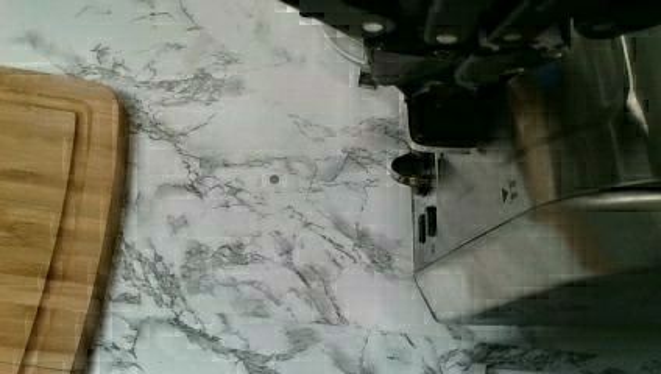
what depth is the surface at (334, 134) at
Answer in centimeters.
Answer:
Around 32.8 cm
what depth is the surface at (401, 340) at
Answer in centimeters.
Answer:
Around 28.6 cm
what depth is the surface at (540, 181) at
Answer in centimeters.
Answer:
Around 15.7 cm
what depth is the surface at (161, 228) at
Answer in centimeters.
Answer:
Around 29.4 cm
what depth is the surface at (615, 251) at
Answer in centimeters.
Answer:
Around 14.5 cm
